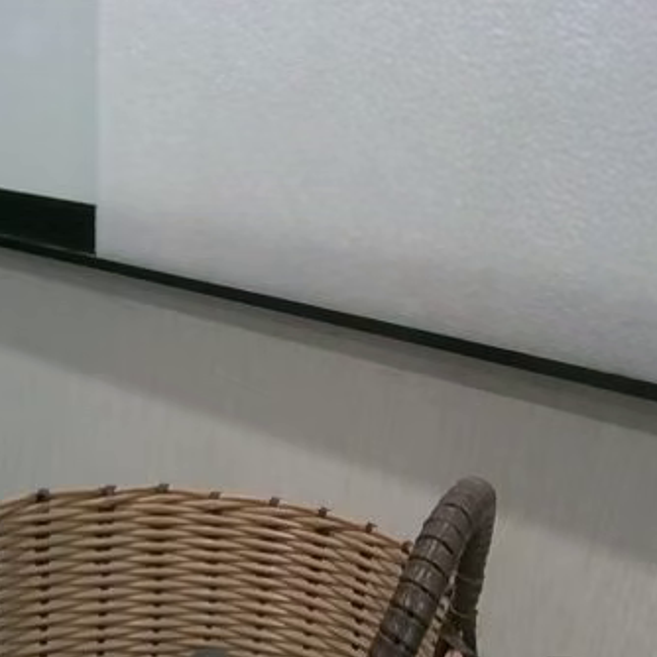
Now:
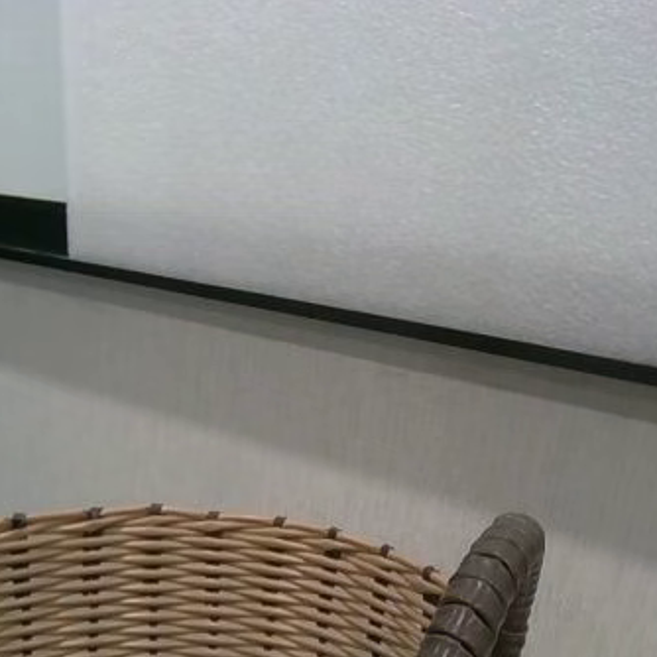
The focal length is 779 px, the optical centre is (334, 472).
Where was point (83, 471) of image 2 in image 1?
[99, 455]
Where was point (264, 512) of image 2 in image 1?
[261, 493]
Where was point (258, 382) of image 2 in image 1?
[268, 378]
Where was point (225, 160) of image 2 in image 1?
[245, 174]
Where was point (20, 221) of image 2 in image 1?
[51, 220]
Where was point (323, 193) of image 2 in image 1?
[334, 209]
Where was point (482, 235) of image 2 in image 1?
[476, 253]
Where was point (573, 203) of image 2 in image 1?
[556, 229]
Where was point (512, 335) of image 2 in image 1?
[499, 343]
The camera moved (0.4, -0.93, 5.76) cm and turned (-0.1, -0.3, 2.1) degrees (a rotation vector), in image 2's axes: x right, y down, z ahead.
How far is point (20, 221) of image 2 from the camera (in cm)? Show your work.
Same point in image 1: (51, 220)
Lens distortion: small
Without the rotation = (51, 220) rotated by (0.1, 0.3, -2.1) degrees = (46, 229)
Shift in x = 46 - 20 = 26 px
Pixels from centre = 46 - 334 = -288 px
Depth = (focal length · move right - pixels from centre · move ahead) / shift = (779 · 0.4 - (-288) · 5.76) / 26 = (311.6 - (-1658.88)) / 26 = 1970.48 / 26 = 75.8 cm
